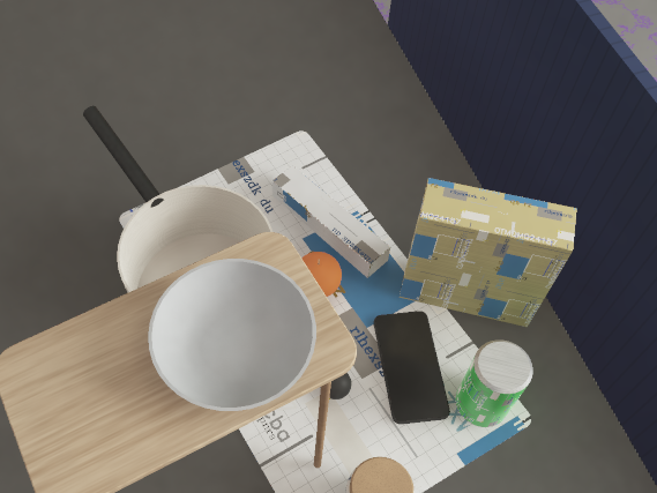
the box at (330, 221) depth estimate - 1.090 meters
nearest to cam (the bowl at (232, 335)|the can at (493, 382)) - the bowl
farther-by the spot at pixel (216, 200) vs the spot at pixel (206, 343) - 0.367 meters
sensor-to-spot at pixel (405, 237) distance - 1.129 meters
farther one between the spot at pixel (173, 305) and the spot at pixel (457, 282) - the spot at pixel (457, 282)
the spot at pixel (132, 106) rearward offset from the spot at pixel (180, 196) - 0.212 meters
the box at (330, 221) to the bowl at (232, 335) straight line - 0.435 meters
